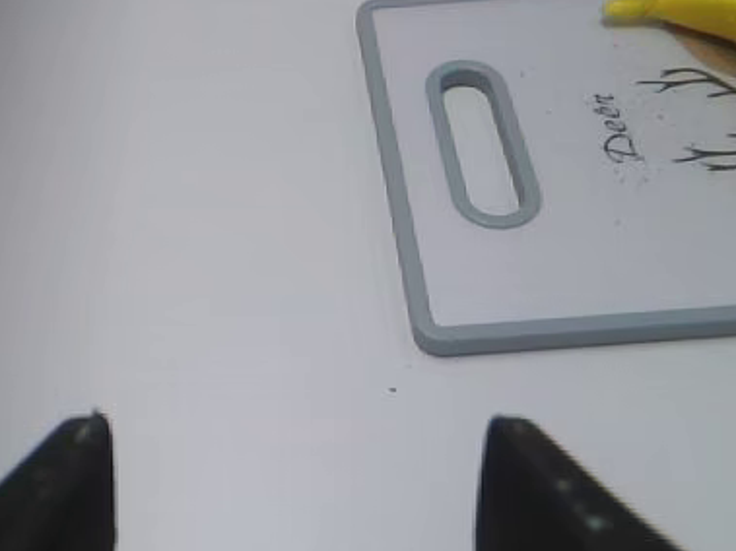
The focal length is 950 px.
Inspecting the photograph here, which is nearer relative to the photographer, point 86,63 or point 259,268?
point 259,268

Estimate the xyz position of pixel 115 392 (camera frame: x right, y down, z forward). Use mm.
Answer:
(-102, 48, 380)

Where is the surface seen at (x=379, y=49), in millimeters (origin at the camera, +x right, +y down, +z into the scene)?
(6, -120, 505)

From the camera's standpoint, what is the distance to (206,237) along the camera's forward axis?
0.430m

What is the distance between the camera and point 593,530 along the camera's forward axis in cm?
9.3

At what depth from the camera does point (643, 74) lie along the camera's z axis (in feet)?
1.621

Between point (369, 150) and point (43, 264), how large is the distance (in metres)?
0.164

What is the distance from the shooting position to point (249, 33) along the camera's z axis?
518 millimetres

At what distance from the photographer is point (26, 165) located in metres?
0.454

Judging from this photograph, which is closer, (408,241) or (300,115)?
(408,241)

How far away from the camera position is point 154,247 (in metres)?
0.426

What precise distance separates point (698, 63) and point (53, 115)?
0.330 meters

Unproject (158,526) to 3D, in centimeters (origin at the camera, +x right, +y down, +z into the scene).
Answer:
(-7.7, 9.2, 34.8)

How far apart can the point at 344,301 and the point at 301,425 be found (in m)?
0.062

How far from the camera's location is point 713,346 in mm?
406

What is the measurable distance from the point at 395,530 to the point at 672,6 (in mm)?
311

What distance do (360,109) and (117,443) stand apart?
212mm

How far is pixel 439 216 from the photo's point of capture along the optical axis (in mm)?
435

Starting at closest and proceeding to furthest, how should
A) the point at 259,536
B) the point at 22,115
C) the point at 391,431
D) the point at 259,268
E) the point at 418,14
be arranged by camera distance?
the point at 259,536 → the point at 391,431 → the point at 259,268 → the point at 22,115 → the point at 418,14

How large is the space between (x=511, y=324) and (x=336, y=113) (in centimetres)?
15.1

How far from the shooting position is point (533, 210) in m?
0.437

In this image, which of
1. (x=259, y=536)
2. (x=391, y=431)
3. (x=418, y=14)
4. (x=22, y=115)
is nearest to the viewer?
(x=259, y=536)

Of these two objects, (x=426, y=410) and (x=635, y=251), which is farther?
(x=635, y=251)
